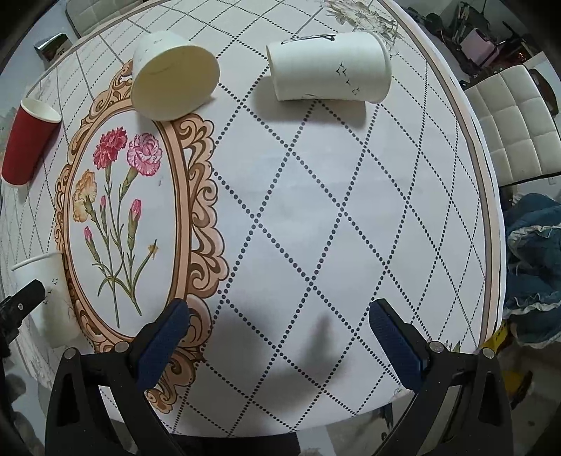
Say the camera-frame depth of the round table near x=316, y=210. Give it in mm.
Approx. 167 millimetres
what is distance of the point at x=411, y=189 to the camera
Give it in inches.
Approx. 6.8 inches
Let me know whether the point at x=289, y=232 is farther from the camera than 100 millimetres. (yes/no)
Yes
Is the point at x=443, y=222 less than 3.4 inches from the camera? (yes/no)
No
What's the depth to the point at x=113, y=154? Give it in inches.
Approx. 6.1 inches
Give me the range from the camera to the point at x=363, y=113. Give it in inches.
Approx. 6.7 inches
